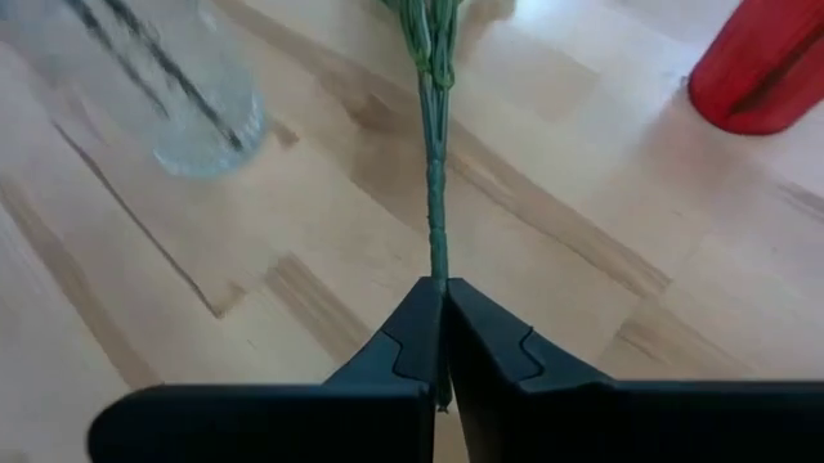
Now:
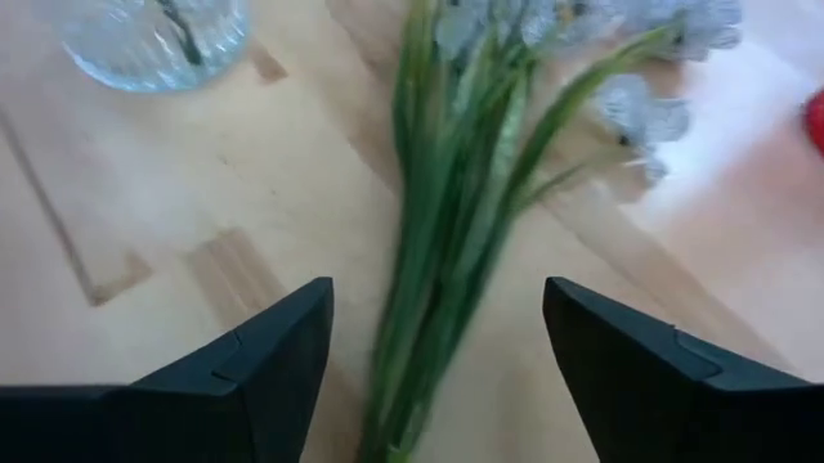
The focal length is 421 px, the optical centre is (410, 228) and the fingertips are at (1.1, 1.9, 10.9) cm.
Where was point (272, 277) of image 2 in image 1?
[320, 283]
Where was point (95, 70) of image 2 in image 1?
[176, 166]
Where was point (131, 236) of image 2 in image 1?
[227, 271]
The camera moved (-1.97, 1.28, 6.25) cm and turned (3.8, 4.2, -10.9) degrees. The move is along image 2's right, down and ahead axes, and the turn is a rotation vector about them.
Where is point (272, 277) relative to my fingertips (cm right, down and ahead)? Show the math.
Same point in image 1: (320, 283)
Lens distortion: small, but the parallax is too slight for a reliable depth
Depth ≈ 11.9 cm
Right of the camera = (x - centre x) × depth / focal length = (272 - 410) × 11.9 / 421 = -3.9 cm
Down from the camera = (y - centre y) × depth / focal length = (277 - 228) × 11.9 / 421 = 1.4 cm
Offset = (right, down, depth) - fingertips = (-3.9, 1.4, 11.9) - (1.1, 1.9, 10.9) = (-5.0, -0.5, 1.0) cm
Would the fingertips close on that exact spot? maybe
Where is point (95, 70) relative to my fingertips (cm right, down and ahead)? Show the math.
Same point in image 1: (176, 166)
Lens distortion: small
With the camera's turn undone = (176, 166) rotated by (-3.8, -4.2, 10.9) degrees = (151, 145)
Shift in y = 145 - 70 = 75 px
Pixels from centre = 145 - 228 = -83 px
Depth = (focal length × move down - pixels from centre × move ahead) / shift = (421 × 1.28 - (-83) × 6.25) / 75 = (538.88 - (-518.75)) / 75 = 1057.63 / 75 = 14.1 cm
Right of the camera ≈ -10.7 cm
Down from the camera ≈ -5.4 cm
Offset = (right, down, depth) - fingertips = (-10.7, -5.4, 14.1) - (1.1, 1.9, 10.9) = (-11.8, -7.3, 3.2) cm
Would the fingertips close on that exact spot? no
